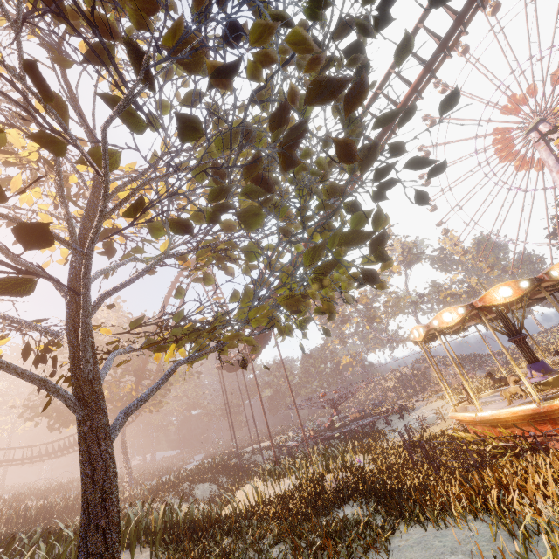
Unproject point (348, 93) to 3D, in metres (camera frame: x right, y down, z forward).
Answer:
(0.34, -0.94, 1.41)

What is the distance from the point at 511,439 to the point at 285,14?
13.2 metres

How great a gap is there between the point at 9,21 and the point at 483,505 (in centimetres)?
721

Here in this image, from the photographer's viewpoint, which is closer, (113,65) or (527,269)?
(113,65)

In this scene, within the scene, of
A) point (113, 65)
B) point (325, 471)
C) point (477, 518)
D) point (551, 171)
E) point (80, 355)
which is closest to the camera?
point (113, 65)

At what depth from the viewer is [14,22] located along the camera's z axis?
131 centimetres

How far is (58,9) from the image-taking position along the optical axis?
1.02 metres

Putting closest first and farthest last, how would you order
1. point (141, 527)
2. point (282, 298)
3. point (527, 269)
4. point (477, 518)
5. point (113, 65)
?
1. point (113, 65)
2. point (282, 298)
3. point (477, 518)
4. point (141, 527)
5. point (527, 269)

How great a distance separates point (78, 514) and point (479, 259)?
199 feet

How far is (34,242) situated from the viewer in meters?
1.24

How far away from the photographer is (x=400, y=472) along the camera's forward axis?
39.6ft

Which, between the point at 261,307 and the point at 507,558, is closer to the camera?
the point at 261,307

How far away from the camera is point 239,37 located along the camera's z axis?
184cm

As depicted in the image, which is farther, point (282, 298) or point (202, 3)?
point (282, 298)

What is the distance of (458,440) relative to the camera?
37.4 ft

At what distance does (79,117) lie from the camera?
2607mm

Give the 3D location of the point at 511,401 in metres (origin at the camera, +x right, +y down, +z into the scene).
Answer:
(8.49, 4.46, 10.23)

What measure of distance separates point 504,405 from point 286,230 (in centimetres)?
1311

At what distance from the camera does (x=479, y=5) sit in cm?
1178

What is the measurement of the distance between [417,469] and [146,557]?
1071 centimetres

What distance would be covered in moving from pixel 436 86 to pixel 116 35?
6884 cm

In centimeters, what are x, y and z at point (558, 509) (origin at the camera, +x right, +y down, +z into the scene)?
(345, 285, 346)

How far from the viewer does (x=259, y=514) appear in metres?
8.85
